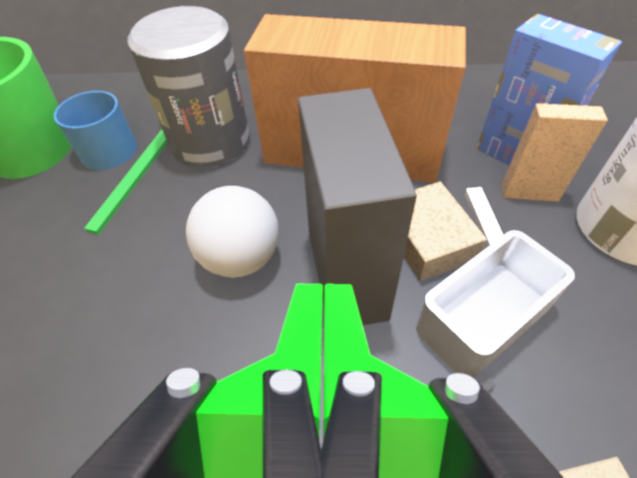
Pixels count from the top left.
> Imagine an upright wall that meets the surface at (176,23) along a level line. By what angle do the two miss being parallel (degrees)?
90°
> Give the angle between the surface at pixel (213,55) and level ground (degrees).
90°
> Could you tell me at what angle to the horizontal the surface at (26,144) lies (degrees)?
83°
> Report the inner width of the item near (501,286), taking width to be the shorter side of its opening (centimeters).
3.8 cm
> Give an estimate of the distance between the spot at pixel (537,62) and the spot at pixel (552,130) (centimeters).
5.2 cm
